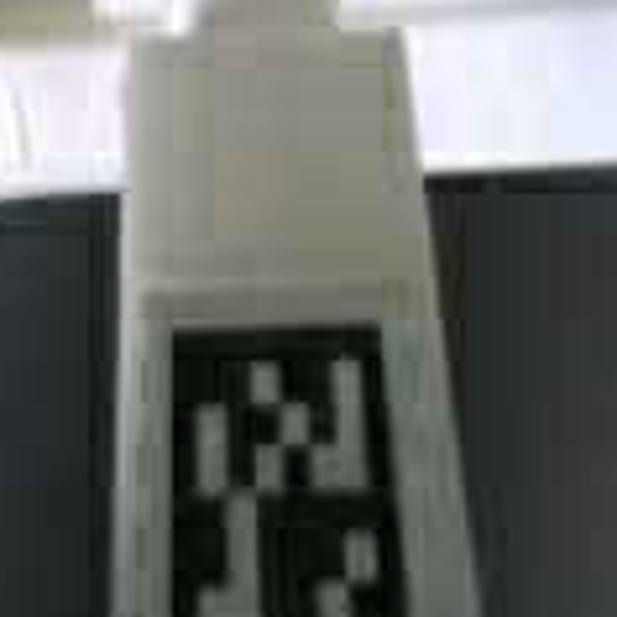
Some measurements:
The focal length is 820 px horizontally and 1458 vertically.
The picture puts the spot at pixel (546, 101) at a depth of 153 mm.
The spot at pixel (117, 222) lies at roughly 208 mm from the camera.
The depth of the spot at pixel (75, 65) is 147 mm.
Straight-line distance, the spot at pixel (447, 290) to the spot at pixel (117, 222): 86 mm.
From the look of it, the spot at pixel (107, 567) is 276 mm from the camera.
